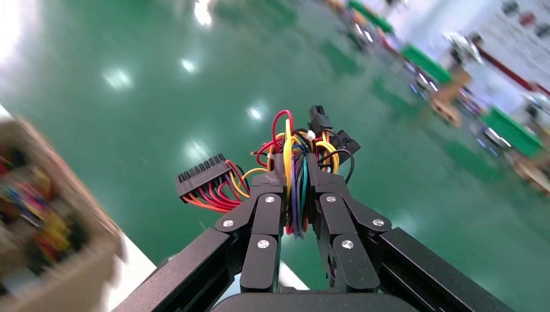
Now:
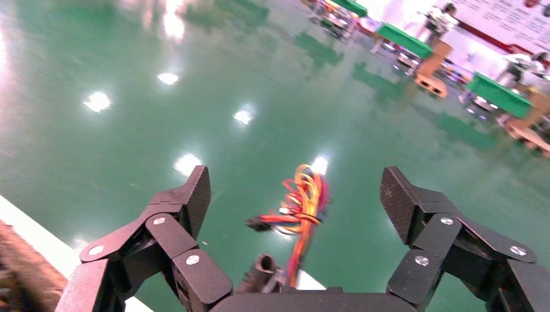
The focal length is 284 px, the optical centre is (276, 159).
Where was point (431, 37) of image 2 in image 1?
[453, 64]
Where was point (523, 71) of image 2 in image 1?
[539, 110]
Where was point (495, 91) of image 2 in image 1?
[508, 127]
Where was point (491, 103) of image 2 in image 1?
[503, 138]
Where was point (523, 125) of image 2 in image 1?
[532, 165]
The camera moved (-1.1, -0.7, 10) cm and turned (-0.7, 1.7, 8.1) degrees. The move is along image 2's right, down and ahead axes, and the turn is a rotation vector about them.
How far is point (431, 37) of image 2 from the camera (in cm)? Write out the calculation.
Same point in image 1: (453, 64)
Lens distortion: small
With the camera's turn undone = (453, 64) rotated by (0.7, -1.7, -8.1) degrees = (427, 39)
Shift in x = 427 − 431 = -4 px, too small to triangulate
Depth ≈ 417.8 cm
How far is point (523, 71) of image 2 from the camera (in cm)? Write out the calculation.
Same point in image 1: (539, 110)
Lens distortion: small
With the camera's turn undone = (539, 110) rotated by (0.7, -1.7, -8.1) degrees = (515, 73)
Shift in x = 515 − 523 = -8 px, too small to triangulate
Depth ≈ 369.6 cm
